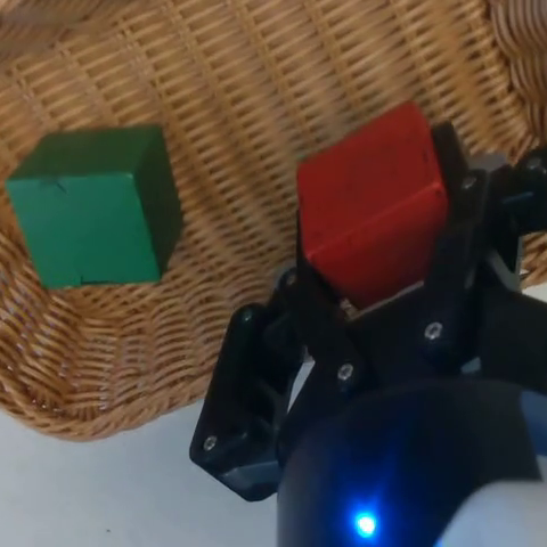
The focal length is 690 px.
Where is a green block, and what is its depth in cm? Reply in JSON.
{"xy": [97, 205], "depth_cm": 26.6}
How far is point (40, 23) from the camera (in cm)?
25.9
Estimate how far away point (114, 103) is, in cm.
29.9
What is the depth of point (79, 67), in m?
0.29
